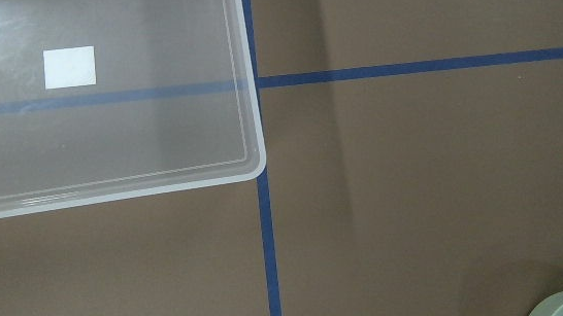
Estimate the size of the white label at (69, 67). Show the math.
Actual size ≈ 4.5 cm
Edge pixels: (45, 70), (94, 65)
Size in the image = √((94 - 45)² + (70 - 65)²) = 49 px
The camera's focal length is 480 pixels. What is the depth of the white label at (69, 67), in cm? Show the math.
Distance from the camera = focal length · actual size / size in the image = 480 · 4.5 / 49 = 44.1 cm
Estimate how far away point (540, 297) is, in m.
0.418
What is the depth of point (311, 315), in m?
0.413
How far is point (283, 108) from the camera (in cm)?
43.0
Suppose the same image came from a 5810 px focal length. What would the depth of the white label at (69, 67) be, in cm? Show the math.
Distance from the camera = focal length · actual size / size in the image = 5810 · 4.5 / 49 = 533.6 cm
